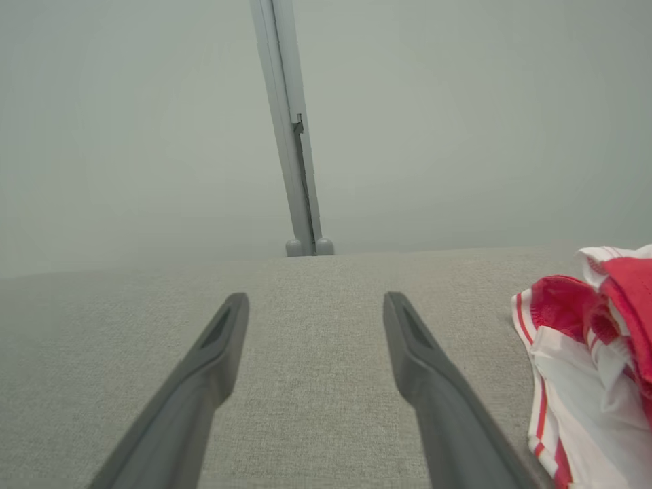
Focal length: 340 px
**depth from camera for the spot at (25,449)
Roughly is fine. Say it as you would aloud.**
twenty-one centimetres

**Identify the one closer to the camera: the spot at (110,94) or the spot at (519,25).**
the spot at (519,25)

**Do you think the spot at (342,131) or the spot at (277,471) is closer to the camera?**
the spot at (277,471)

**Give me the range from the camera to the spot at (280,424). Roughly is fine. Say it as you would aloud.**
twenty-two centimetres

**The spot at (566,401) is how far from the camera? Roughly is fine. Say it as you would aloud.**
twenty-one centimetres

